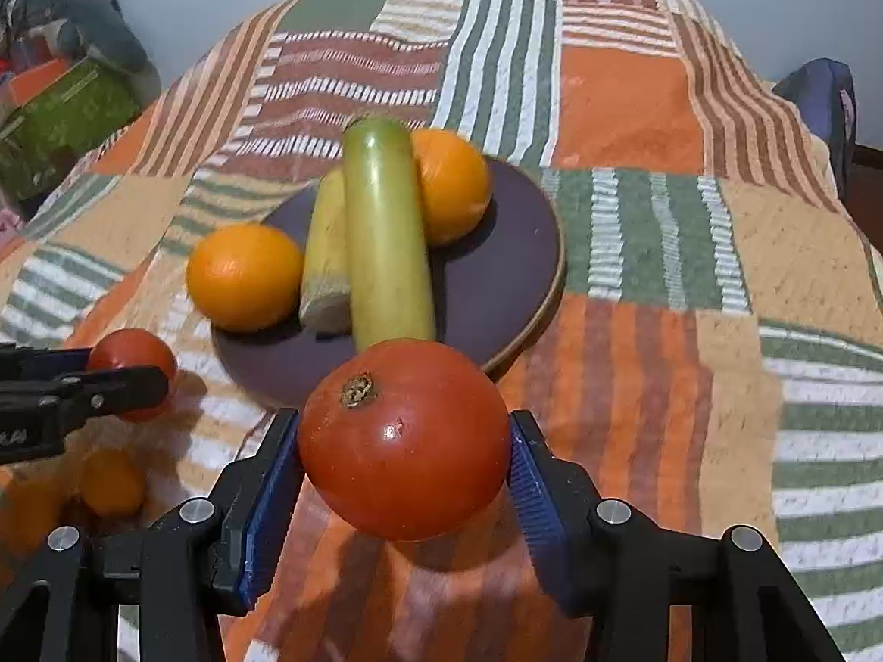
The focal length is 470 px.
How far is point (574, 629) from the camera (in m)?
0.115
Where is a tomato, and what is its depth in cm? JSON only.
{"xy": [404, 436], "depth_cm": 9.0}
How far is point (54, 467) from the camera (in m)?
0.194
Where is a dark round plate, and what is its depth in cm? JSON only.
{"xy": [496, 283], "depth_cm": 22.0}
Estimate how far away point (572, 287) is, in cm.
21.1
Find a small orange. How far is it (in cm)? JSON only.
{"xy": [244, 273], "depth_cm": 21.6}
